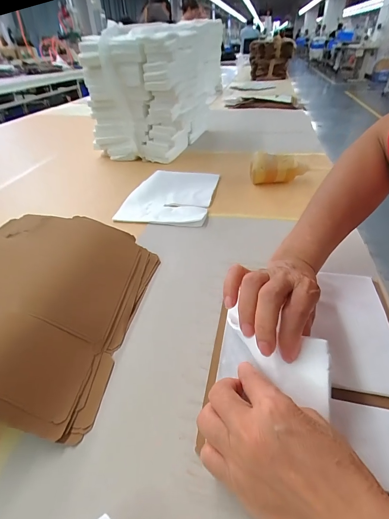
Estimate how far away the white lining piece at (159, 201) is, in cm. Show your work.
Opposite edges: (113, 220), (219, 175)
True span ≈ 24.5 cm
Span in pixels = √((219 - 113)² + (220 - 175)²) = 115 px
Focal length ≈ 280 px
Distance = focal length × true span / span in pixels = 280 × 24.5 / 115 = 59.7 cm
